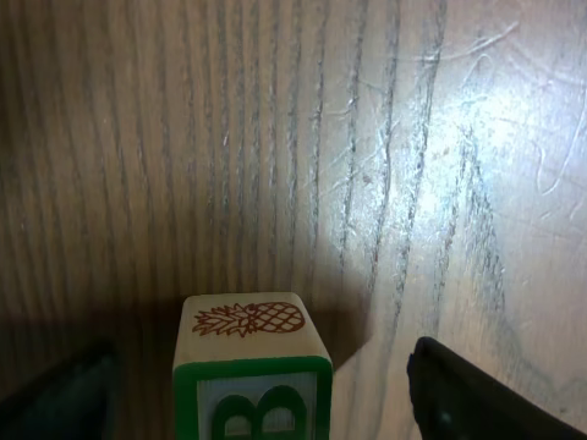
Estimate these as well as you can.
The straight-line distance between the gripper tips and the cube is 20 millimeters.
